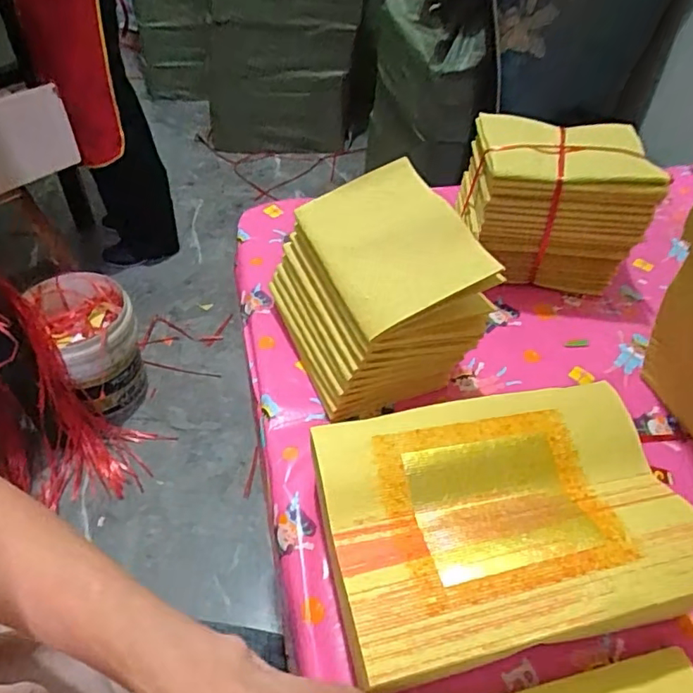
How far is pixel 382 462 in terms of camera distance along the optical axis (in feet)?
1.199

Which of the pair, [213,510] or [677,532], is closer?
[677,532]

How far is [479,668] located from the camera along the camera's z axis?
0.349m

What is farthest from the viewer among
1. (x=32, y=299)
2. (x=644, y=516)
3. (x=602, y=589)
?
(x=32, y=299)

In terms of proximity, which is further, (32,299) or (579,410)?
(32,299)

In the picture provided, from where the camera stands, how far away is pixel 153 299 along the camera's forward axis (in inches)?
63.59

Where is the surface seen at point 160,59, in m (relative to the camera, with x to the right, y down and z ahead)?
(-0.773, -1.195, 2.298)

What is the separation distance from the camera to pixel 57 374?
1188 mm

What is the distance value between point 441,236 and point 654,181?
0.214 metres

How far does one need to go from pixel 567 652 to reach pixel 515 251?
0.358 metres

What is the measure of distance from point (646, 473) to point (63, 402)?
118.7cm

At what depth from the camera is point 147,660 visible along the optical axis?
10.66 inches

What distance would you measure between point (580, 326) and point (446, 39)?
3.150 feet

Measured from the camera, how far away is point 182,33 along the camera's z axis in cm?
210.6

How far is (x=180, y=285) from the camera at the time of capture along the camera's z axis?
161.1 cm

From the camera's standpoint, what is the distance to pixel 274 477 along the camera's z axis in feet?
1.443

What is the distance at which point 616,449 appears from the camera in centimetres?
39.2

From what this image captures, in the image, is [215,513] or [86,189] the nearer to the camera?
[215,513]

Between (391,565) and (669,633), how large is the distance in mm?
203

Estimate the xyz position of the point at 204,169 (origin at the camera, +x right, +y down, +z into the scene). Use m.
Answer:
(-0.511, -0.638, 1.988)

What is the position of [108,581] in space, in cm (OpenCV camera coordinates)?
(-12.4, 12.2, 28.7)

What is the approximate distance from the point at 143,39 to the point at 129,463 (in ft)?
6.391

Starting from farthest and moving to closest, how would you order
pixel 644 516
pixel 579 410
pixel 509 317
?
pixel 509 317
pixel 579 410
pixel 644 516
